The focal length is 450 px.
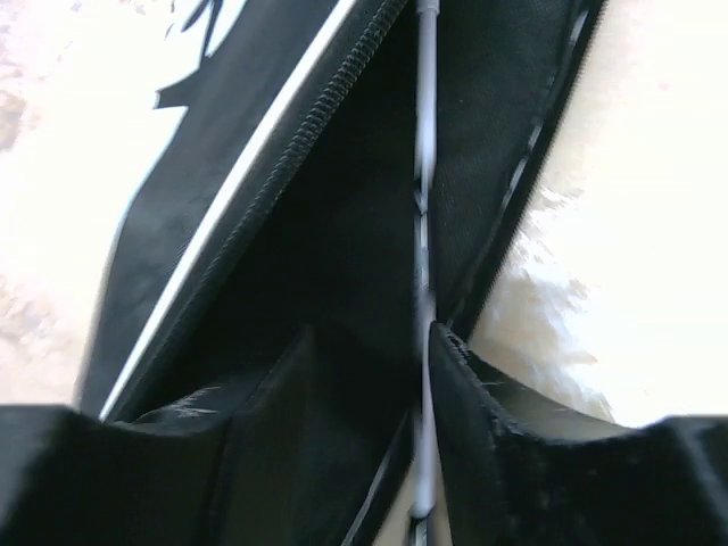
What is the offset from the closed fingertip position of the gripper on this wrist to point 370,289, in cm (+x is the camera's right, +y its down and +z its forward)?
(0.0, -1.4, 1.9)

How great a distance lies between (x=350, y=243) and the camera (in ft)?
0.56

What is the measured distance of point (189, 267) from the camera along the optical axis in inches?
3.73

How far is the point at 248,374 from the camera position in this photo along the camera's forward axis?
0.321 feet

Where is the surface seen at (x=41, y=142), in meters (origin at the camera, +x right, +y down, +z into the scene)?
(-0.217, -0.090, 0.289)

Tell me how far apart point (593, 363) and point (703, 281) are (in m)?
0.05

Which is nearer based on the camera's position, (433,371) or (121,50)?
(433,371)

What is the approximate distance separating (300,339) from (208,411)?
0.05 metres

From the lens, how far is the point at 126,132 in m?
0.26

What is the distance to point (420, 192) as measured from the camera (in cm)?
16.6

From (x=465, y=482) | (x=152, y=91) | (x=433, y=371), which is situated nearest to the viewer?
(x=465, y=482)

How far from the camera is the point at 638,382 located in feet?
0.53

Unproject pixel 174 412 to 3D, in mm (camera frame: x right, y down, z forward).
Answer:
(-34, 23, 76)

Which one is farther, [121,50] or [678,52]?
[121,50]

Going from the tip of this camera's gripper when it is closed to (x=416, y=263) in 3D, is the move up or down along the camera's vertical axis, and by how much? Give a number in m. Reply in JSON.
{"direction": "up", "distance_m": 0.024}

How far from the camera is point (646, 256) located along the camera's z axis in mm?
161

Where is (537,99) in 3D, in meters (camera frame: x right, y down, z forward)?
(0.062, -0.068, 0.167)

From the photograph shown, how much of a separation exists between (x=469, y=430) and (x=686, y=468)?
5.8cm

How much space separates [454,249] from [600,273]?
55 millimetres

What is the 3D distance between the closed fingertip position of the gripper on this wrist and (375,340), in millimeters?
17

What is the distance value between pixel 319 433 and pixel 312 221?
0.256 feet

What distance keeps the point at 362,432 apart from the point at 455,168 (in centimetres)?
10.4

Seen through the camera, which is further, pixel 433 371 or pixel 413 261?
pixel 413 261

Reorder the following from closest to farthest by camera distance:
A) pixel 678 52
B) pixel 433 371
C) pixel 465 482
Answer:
pixel 465 482 < pixel 433 371 < pixel 678 52

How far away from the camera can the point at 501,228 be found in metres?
0.17

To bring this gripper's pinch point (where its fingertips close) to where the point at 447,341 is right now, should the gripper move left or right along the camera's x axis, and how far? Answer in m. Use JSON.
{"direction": "right", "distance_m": 0.022}

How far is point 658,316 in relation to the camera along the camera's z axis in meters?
0.16
